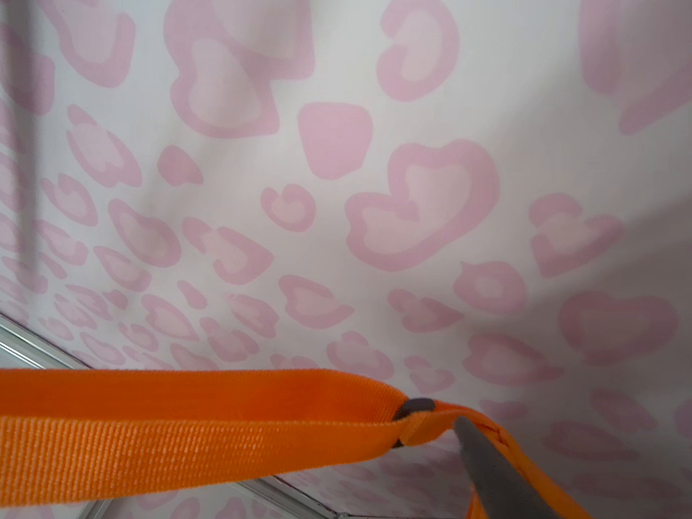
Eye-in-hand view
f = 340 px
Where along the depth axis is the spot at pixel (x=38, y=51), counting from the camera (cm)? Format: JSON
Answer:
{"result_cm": 17.9}
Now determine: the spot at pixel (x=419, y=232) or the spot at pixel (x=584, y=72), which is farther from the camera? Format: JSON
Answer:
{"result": "spot at pixel (x=419, y=232)"}
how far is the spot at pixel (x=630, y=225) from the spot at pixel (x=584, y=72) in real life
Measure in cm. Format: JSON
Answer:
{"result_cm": 6.6}
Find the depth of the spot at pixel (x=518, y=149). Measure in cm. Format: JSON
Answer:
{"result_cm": 14.1}
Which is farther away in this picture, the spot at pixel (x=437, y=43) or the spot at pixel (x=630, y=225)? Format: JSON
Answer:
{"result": "spot at pixel (x=630, y=225)"}
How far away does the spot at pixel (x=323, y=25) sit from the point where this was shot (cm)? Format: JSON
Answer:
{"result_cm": 13.0}
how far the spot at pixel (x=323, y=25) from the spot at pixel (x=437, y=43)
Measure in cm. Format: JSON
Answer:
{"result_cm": 4.4}
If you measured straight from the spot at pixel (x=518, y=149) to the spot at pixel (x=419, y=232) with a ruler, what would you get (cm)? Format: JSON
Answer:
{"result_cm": 5.9}
